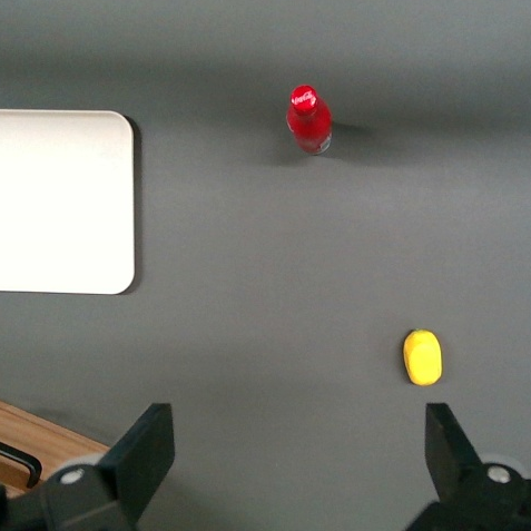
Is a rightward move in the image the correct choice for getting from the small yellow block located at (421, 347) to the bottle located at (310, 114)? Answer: no
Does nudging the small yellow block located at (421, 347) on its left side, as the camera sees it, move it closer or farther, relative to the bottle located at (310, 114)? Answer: farther
